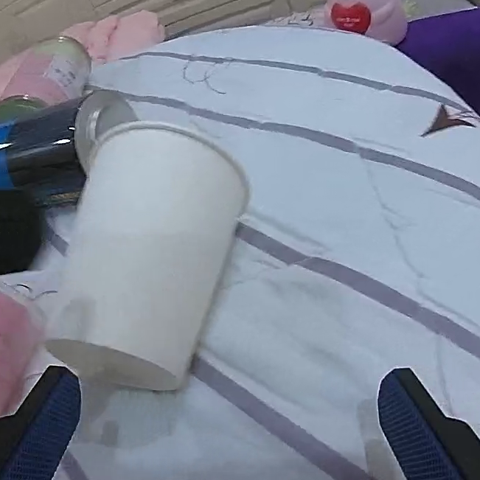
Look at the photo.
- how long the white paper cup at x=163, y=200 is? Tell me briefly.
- The estimated length of the white paper cup at x=163, y=200 is 9.8 cm.
